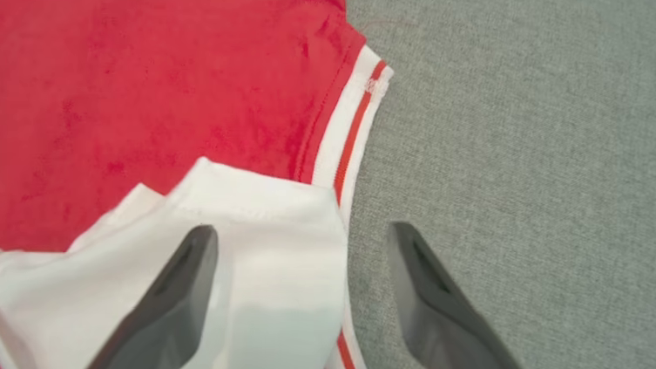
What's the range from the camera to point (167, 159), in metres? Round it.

0.16 metres.

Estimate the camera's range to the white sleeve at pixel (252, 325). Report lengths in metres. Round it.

0.12 metres.

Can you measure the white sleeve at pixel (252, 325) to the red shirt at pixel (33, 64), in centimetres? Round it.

14 centimetres.

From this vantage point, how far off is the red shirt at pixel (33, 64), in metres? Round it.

0.16 metres.

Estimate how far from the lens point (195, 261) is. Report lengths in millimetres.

87 millimetres.

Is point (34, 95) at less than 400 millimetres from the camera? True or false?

True.

